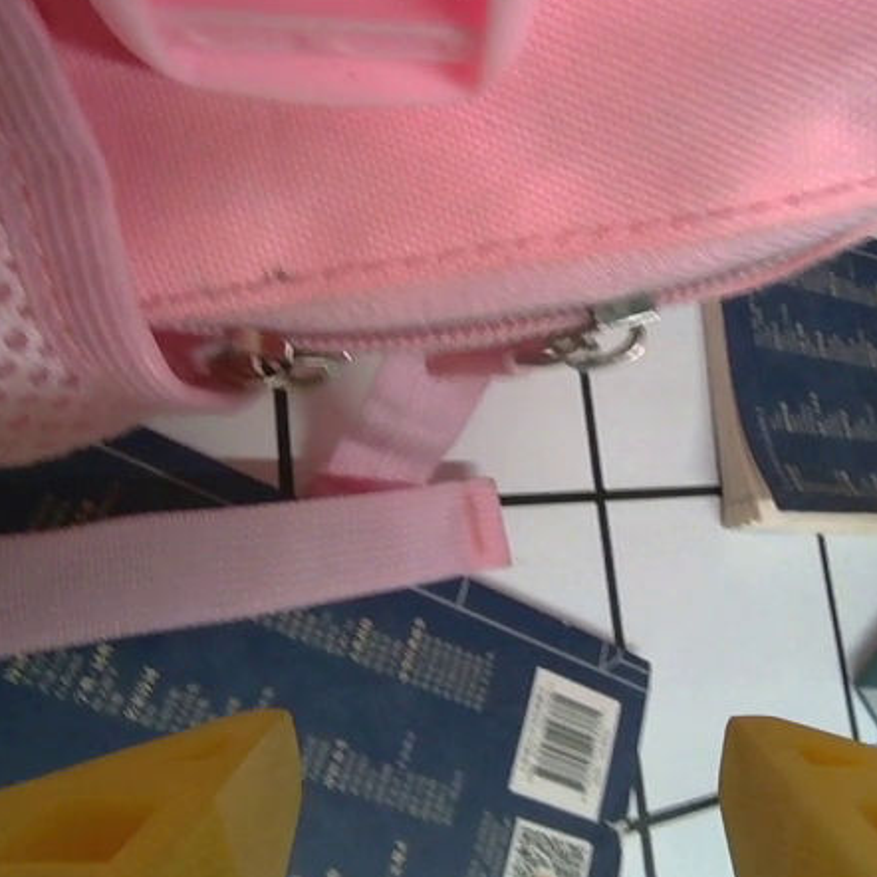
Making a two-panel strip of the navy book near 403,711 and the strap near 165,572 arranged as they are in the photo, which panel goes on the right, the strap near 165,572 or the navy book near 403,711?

The navy book.

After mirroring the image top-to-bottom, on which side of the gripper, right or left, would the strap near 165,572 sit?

Left.

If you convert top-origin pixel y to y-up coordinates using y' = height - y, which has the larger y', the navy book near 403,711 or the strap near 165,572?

The strap.

